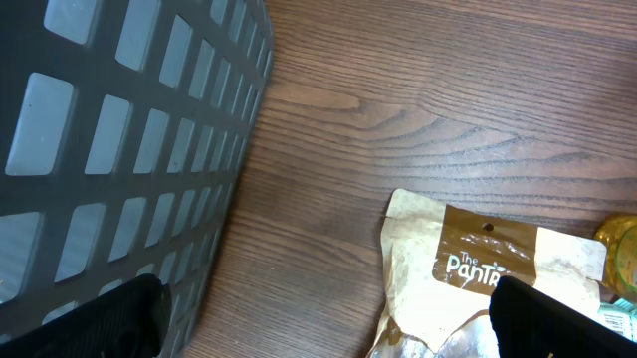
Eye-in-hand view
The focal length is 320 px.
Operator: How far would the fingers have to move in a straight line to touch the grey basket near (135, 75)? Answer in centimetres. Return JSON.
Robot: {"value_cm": 9.7}
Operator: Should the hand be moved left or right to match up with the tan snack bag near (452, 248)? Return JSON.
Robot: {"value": "right"}
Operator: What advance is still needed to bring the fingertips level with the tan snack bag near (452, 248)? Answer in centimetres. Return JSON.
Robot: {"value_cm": 12.3}
